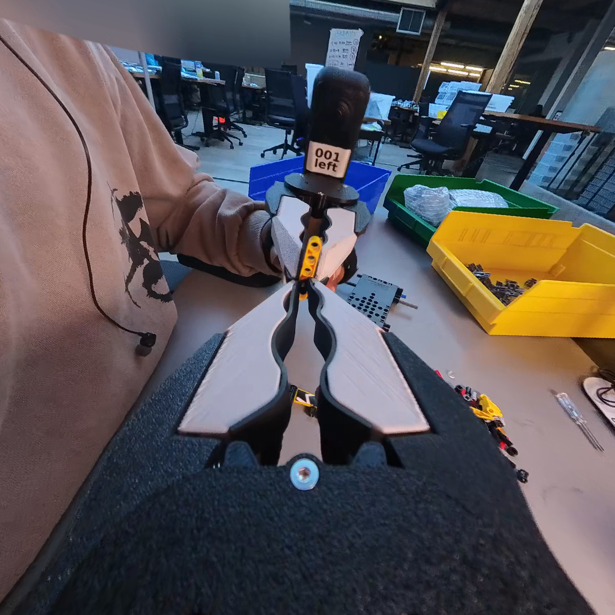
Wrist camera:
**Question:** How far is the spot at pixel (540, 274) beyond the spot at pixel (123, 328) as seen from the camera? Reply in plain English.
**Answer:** Just about 30.7 cm.

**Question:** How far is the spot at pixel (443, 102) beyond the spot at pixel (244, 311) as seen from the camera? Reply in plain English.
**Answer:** Just about 373.2 cm.

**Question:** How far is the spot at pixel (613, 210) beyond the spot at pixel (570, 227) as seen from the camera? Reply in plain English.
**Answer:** Just about 315.3 cm.

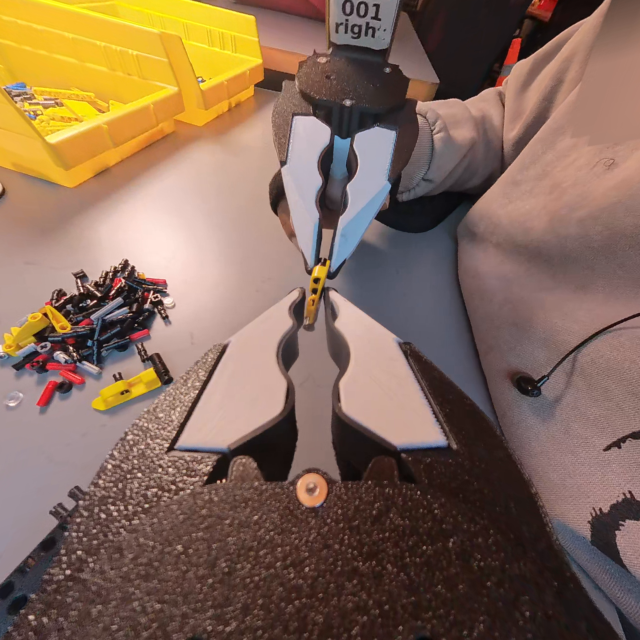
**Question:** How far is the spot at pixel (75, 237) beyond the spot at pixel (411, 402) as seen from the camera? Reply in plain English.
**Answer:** Just about 17.8 cm.

